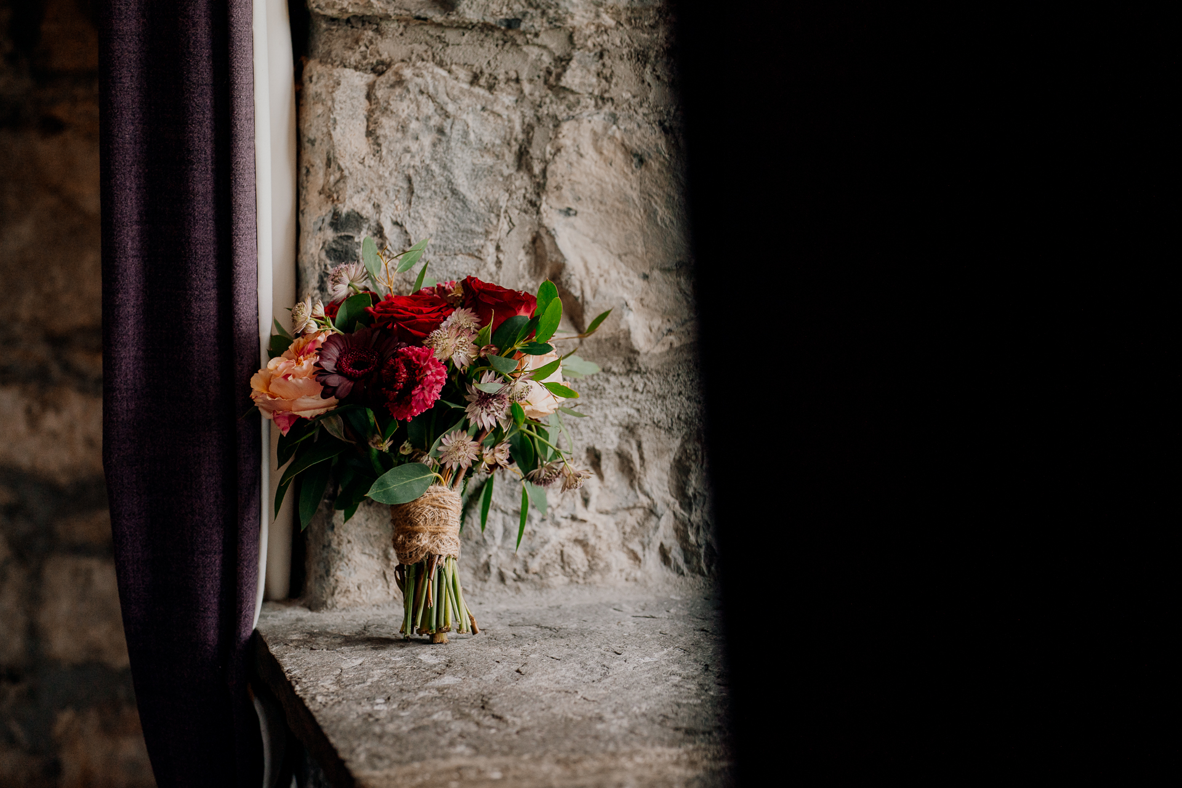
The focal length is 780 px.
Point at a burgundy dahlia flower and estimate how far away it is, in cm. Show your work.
Pixel: (354, 362)
Endpoints: (321, 394), (389, 335)
Apparent span = sqrt((389 - 321)^2 + (394 - 335)^2) = 90 px
True span ≈ 8.0 cm
Depth = focal length * true span / apparent span = 780 * 8.0 / 90 = 69.3 cm
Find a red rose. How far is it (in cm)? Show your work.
Pixel: (410, 316)
Endpoints: (367, 311), (454, 311)
Apparent span = 454 - 367 = 87 px
True span ≈ 7.9 cm
Depth = focal length * true span / apparent span = 780 * 7.9 / 87 = 70.8 cm
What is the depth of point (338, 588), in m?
0.84
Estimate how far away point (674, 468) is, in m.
0.93
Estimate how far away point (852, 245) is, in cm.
35.4
